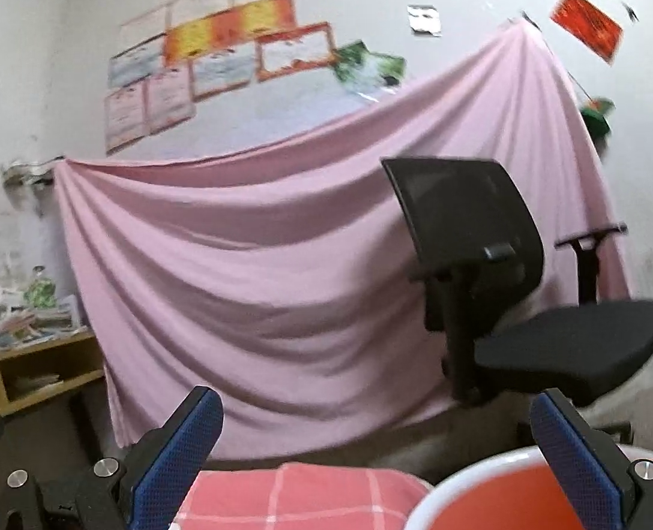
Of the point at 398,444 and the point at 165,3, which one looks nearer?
the point at 398,444

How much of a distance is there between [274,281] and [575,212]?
3.303ft

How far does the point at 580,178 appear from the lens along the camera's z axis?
1024 mm

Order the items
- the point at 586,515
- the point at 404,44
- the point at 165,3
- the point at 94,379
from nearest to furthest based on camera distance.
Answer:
the point at 586,515
the point at 94,379
the point at 404,44
the point at 165,3

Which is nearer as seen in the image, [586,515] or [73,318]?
[586,515]

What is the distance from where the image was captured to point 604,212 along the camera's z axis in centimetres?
96.1

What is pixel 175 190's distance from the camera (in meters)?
1.134

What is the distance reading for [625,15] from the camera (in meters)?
1.045

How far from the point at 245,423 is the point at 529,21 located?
1.824 meters

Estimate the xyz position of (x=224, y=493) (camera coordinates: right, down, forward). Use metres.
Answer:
(-0.124, 0.256, 0.353)

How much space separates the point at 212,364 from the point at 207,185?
0.563 metres

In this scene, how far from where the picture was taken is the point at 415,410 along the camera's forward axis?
1.037 meters

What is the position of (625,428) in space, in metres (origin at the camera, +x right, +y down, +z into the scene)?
(0.923, 0.511, 0.788)

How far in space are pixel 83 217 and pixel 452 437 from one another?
4.925 feet

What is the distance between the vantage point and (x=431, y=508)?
28.7 cm

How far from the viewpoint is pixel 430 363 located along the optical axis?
3.408 feet

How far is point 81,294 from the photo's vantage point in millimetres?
1071

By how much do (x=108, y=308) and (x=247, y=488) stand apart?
0.988m

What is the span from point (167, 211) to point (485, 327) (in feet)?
3.460

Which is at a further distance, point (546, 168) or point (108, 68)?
point (108, 68)

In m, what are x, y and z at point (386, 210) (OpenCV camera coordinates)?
(0.178, -0.167, 1.097)

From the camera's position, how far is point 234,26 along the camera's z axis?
121.3 cm

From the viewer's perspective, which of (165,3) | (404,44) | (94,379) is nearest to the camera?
(94,379)
